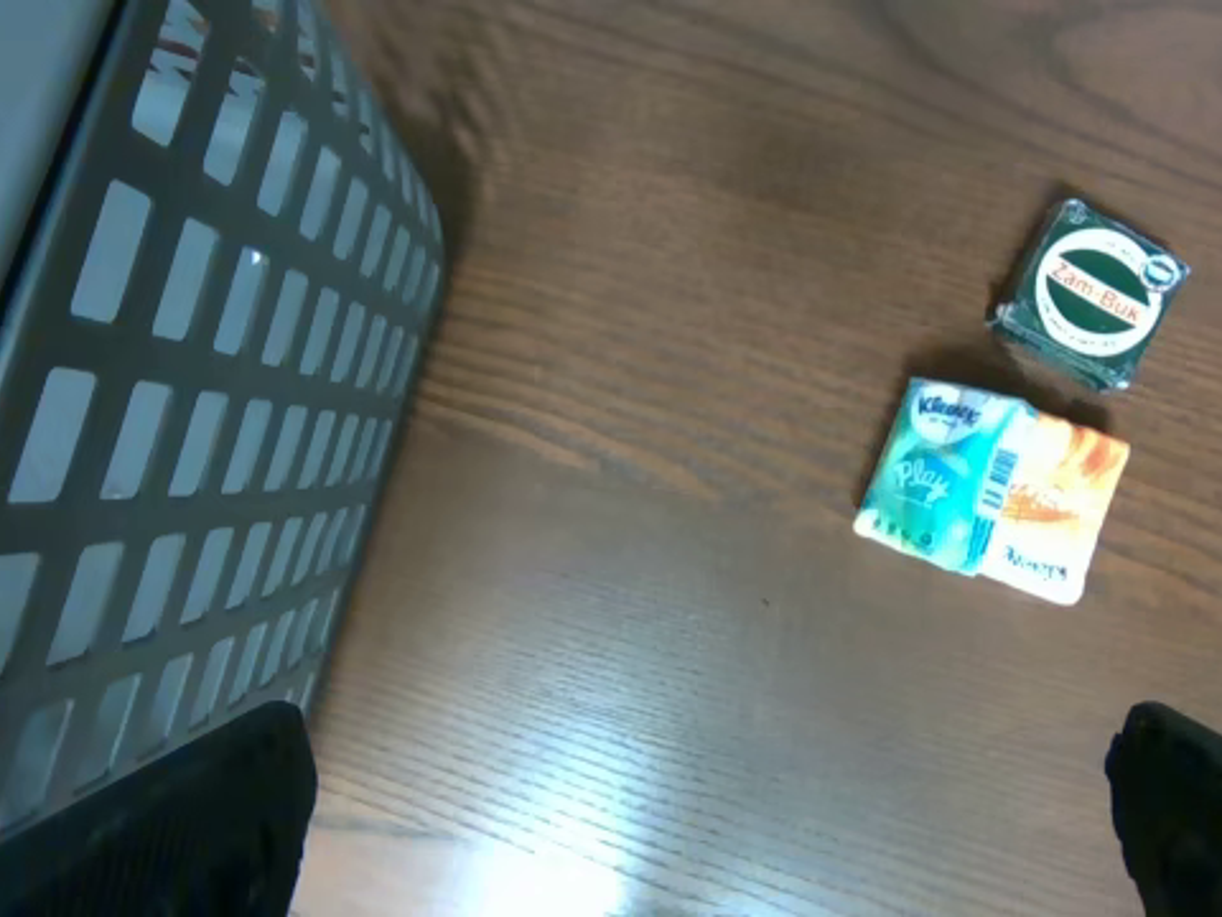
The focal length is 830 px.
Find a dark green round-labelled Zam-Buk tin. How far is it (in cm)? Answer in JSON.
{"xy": [1101, 278], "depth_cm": 36.0}
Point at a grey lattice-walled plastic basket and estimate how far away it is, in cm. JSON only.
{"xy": [164, 233], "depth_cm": 16.9}
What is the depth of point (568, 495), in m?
0.383
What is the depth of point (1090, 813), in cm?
37.4
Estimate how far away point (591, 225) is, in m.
0.388
